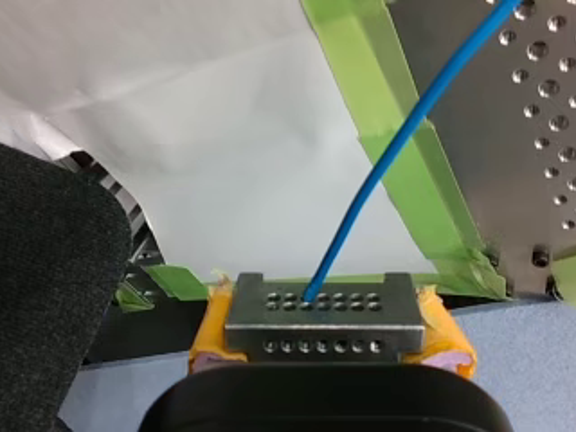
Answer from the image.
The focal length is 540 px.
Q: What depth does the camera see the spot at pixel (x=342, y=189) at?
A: 34.6 centimeters
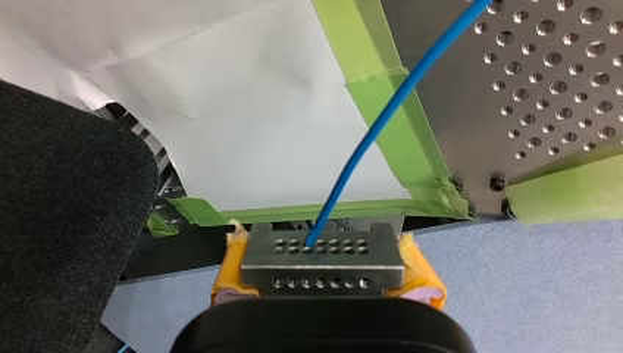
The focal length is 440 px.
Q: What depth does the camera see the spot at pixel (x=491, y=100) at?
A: 27.5 centimeters
